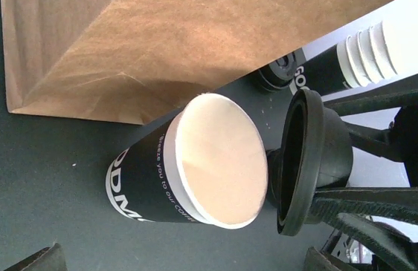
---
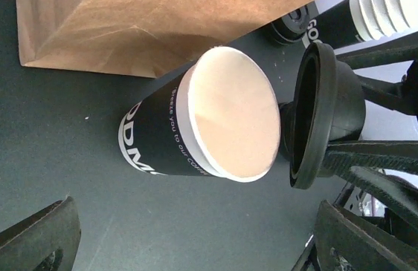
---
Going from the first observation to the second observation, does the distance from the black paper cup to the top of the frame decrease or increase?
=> decrease
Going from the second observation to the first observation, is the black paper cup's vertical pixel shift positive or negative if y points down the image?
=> positive
